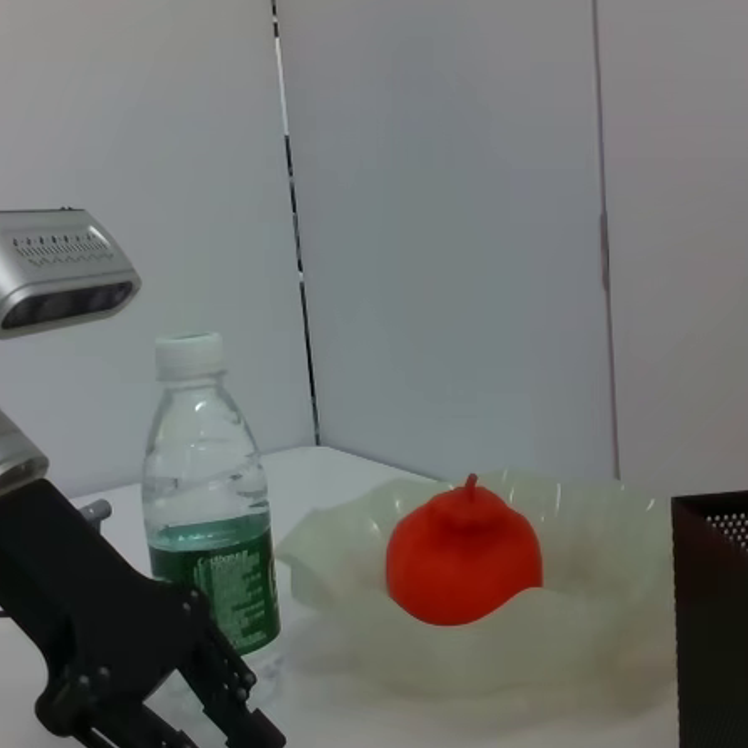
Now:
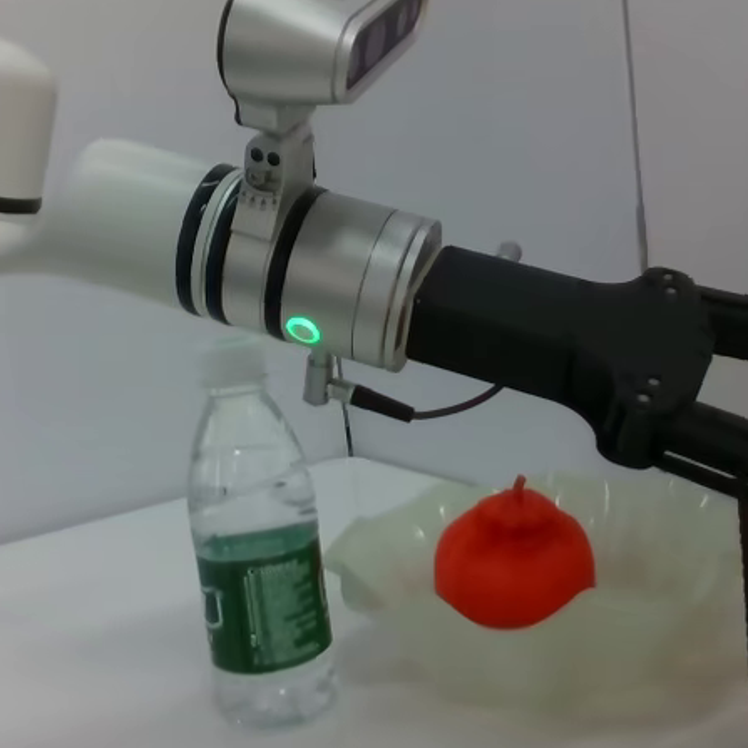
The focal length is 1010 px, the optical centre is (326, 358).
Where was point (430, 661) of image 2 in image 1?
[374, 654]
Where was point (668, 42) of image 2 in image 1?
[632, 54]
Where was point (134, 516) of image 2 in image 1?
hidden
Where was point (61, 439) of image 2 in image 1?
[23, 420]
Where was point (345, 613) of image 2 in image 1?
[292, 605]
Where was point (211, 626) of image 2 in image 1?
hidden
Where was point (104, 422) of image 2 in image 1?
[68, 405]
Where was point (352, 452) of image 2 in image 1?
[318, 440]
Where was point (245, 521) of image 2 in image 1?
[196, 512]
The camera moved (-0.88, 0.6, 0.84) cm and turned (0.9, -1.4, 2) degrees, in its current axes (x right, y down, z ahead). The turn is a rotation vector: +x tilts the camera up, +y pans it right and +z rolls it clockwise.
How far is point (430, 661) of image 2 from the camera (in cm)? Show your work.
Match in image 1: (374, 654)
Lens distortion: small
Corrected for the turn = (374, 654) rotated by (-0.9, 1.4, -2) degrees = (410, 669)
Parallax in x = 410 - 430 = -20 px
Pixels from centre = 410 - 326 = 84 px
Depth = (focal length * move right - pixels from centre * move ahead) / parallax = (1010 * (-0.88) - 84 * 0.84) / (-20) = (-888.8 - 70.56) / (-20) = -959.36 / (-20) = 48.0 cm
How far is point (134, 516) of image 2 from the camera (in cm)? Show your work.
Match in image 1: hidden, so can't triangulate
Depth: about 87.7 cm
